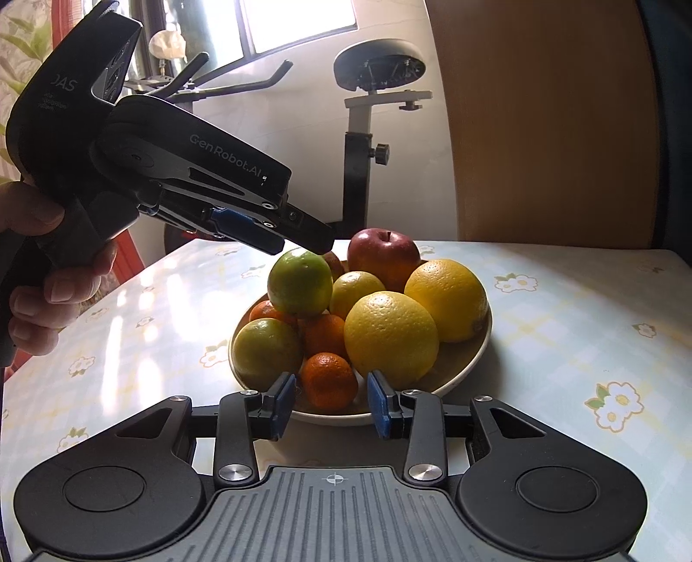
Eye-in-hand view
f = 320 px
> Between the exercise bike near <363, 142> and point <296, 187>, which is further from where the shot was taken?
Point <296, 187>
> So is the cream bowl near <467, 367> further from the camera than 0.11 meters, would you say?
Yes
